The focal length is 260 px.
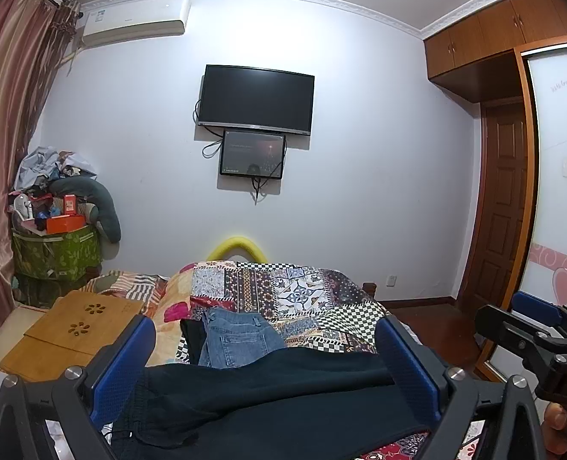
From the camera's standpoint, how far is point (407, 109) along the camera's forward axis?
1795 millimetres

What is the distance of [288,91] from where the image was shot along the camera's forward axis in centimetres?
155.7

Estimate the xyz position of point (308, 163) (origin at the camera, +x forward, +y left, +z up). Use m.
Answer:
(1.745, -0.169, 0.452)

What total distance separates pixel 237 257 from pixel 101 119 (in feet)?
4.673

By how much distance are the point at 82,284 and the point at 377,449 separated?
167.1 cm

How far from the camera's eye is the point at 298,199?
178.5 centimetres

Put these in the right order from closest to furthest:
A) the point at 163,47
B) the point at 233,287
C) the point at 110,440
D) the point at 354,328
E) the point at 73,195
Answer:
the point at 110,440
the point at 354,328
the point at 233,287
the point at 73,195
the point at 163,47

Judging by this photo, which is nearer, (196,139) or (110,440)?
(110,440)

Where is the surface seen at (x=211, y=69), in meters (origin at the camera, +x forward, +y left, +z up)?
(1.437, 0.448, 1.054)

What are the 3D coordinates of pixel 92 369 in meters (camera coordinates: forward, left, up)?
(0.064, 0.066, -0.048)

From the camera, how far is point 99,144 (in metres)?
1.453

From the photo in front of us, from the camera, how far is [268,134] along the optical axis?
5.228 ft

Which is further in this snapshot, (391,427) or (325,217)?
(325,217)

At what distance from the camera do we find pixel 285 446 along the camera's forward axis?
0.281m

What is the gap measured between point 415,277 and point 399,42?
6.839 ft

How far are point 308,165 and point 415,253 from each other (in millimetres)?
1193

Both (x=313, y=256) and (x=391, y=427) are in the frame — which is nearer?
(x=391, y=427)

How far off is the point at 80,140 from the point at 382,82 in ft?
7.564

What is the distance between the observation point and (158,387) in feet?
1.379

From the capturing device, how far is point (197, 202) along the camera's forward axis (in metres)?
1.670

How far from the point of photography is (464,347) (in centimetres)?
150.0

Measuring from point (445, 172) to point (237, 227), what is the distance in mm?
1815

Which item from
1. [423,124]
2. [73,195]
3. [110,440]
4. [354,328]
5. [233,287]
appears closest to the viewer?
[110,440]
